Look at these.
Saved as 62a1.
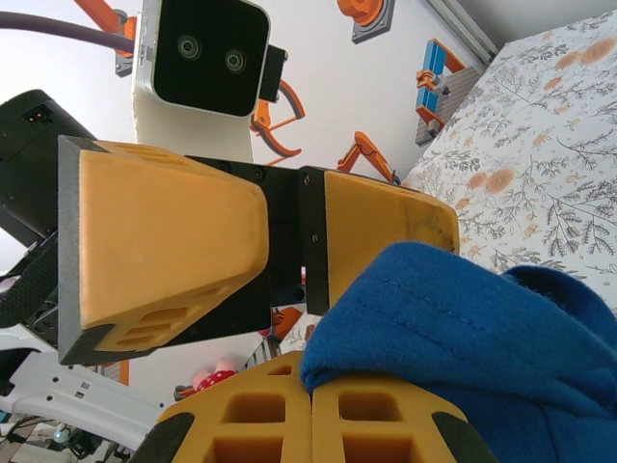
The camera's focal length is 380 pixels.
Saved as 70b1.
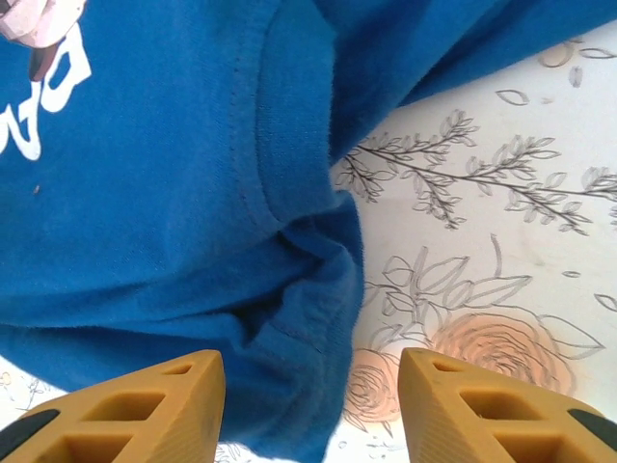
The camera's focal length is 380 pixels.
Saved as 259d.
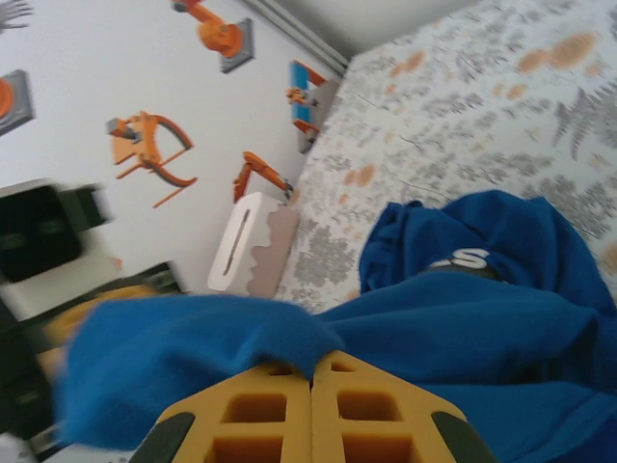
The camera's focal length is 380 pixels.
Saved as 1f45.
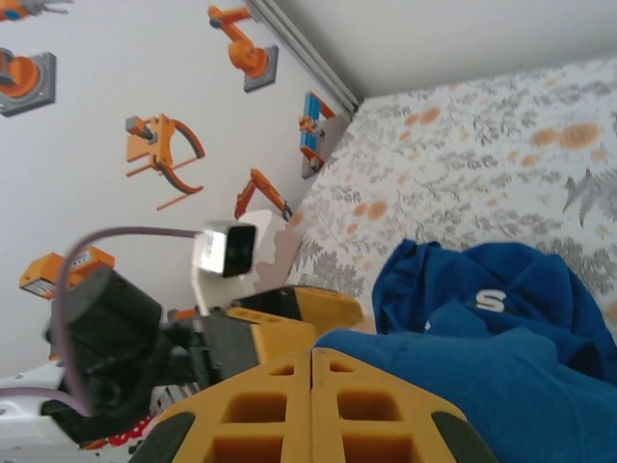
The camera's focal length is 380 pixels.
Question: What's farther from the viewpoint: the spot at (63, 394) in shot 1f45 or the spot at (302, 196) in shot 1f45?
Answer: spot at (302, 196) in shot 1f45

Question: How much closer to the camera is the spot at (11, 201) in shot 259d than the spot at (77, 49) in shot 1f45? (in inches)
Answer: 18.1

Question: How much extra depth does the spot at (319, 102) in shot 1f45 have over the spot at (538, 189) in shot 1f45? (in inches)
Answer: 17.5

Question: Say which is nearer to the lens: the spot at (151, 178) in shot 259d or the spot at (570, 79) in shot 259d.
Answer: spot at (570, 79) in shot 259d

